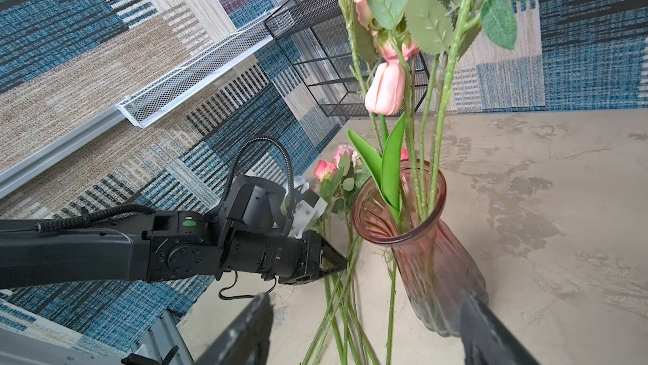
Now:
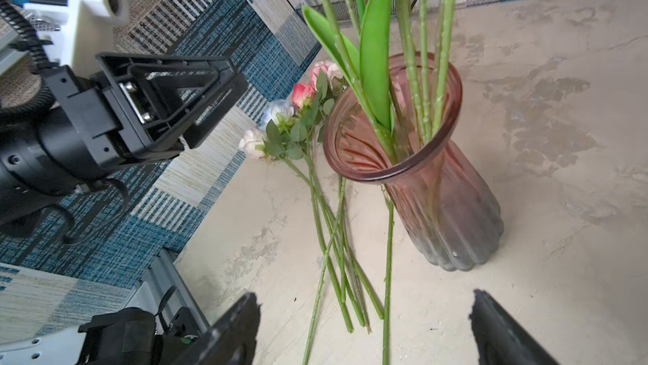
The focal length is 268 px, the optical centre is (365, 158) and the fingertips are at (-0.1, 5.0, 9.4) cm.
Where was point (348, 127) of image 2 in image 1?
[368, 206]
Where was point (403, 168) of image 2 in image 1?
[406, 237]
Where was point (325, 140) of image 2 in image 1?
[353, 212]
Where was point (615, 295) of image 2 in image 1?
[580, 362]
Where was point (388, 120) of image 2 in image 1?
[397, 204]
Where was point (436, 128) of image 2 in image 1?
[430, 210]
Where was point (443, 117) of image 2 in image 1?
[435, 203]
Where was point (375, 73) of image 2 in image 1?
[391, 174]
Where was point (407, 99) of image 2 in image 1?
[410, 189]
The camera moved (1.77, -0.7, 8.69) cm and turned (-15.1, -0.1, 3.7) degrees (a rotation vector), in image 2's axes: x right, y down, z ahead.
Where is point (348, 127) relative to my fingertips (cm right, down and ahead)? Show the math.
Match in image 1: (368, 206)
Lens distortion: small
With the camera's turn undone = (368, 206) rotated by (15.1, 0.1, -3.7) degrees = (369, 135)
Parallax in x = 369 - 348 = 21 px
Pixels from centre = 369 - 365 = 4 px
Depth = (focal length * move right - pixels from centre * move ahead) / parallax = (268 * 1.77 - 4 * 8.69) / 21 = (474.36 - 34.76) / 21 = 439.6 / 21 = 20.9 cm
Right of the camera = (x - centre x) * depth / focal length = (348 - 365) * 20.9 / 268 = -1.3 cm
Down from the camera = (y - centre y) * depth / focal length = (127 - 158) * 20.9 / 268 = -2.4 cm
From the fingertips = (right, down, depth) - fingertips = (-1.3, -2.4, 20.9) - (-0.1, 5.0, 9.4) = (-1.2, -7.4, 11.5) cm
Between the fingers? no
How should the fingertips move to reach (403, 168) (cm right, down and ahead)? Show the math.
Match in image 1: (406, 237)
Lens distortion: small
With the camera's turn undone = (406, 237) rotated by (15.1, 0.1, -3.7) degrees = (407, 162)
Parallax in y = 162 - 168 = -6 px, too small to triangulate
Estimated depth: about 15.3 cm
Right of the camera = (x - centre x) * depth / focal length = (403 - 365) * 15.3 / 268 = 2.2 cm
Down from the camera = (y - centre y) * depth / focal length = (168 - 158) * 15.3 / 268 = 0.6 cm
From the fingertips = (right, down, depth) - fingertips = (2.2, 0.6, 15.3) - (-0.1, 5.0, 9.4) = (2.3, -4.4, 5.9) cm
Between the fingers? no
